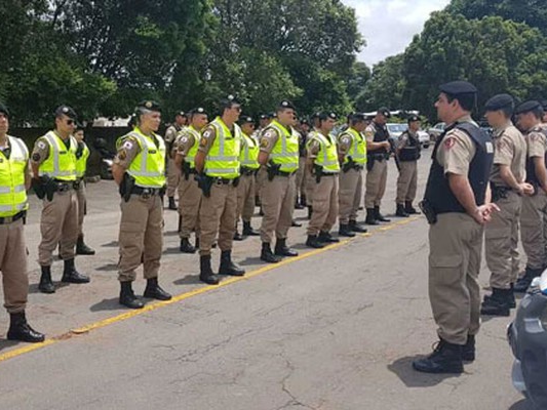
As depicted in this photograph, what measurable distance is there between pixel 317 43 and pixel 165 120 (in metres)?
16.6

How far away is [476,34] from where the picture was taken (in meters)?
45.8

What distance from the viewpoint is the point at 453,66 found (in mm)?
44684

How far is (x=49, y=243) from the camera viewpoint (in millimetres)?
7038

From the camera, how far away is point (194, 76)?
22.1 meters

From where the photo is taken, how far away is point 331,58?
3822 cm

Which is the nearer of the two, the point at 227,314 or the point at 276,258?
the point at 227,314

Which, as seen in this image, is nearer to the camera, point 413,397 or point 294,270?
point 413,397

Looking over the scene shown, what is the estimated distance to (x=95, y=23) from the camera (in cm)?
2016

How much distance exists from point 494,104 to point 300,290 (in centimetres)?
277

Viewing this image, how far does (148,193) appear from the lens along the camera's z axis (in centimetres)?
627

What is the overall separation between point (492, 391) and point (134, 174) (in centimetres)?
371

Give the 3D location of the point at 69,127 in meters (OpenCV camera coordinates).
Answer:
(-2.32, -0.88, 7.26)

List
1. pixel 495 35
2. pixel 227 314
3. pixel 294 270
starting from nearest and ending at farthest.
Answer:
pixel 227 314 → pixel 294 270 → pixel 495 35

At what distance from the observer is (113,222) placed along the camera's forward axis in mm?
11975

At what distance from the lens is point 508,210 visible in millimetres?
6352

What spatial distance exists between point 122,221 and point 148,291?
83cm

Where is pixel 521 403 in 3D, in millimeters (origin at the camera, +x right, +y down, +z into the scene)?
(1647, 1317, 4294)

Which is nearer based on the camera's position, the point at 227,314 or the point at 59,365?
the point at 59,365

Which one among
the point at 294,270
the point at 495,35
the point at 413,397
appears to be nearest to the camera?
the point at 413,397

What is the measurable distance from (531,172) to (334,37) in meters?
31.8

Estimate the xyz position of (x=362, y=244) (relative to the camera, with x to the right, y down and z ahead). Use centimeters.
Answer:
(136, 60, 982)

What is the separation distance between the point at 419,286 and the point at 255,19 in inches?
1101
